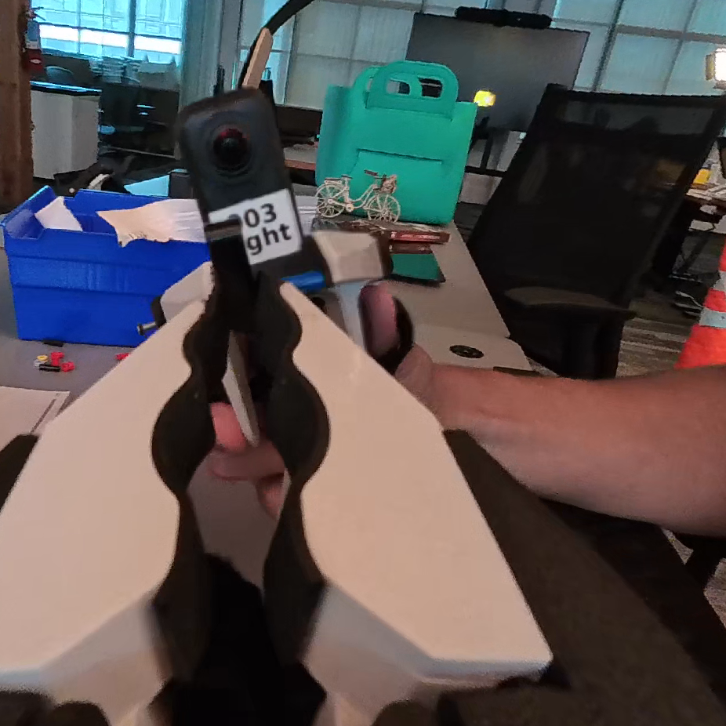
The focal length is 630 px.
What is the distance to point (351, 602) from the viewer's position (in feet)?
0.231

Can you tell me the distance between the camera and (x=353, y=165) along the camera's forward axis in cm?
141.0

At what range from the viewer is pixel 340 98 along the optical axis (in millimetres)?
1421

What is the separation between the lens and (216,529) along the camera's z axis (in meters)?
0.333

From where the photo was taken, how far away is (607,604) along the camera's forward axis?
7.7 centimetres

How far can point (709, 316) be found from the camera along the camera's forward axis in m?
2.102
